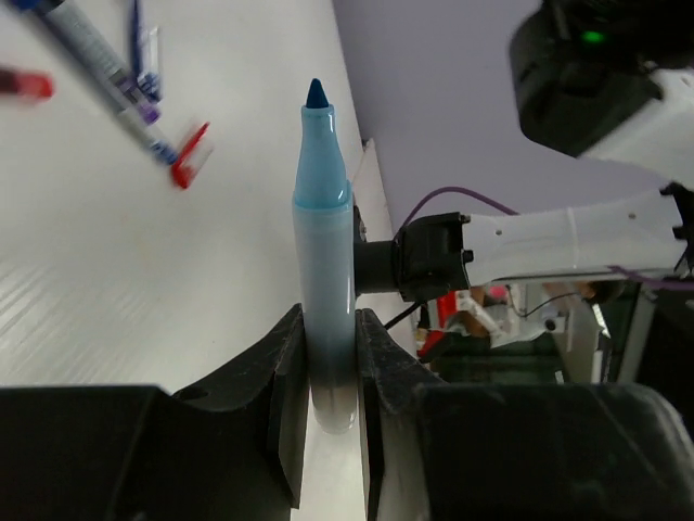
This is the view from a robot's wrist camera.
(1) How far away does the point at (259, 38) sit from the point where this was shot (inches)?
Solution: Around 13.3 in
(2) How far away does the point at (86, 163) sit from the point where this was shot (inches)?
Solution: Around 6.9 in
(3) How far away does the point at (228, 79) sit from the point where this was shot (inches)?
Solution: Around 11.3 in
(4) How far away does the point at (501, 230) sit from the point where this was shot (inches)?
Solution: Around 17.2 in
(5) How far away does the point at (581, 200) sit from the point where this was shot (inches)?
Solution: Around 28.5 in
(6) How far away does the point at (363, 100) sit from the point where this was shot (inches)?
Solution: Around 26.9 in
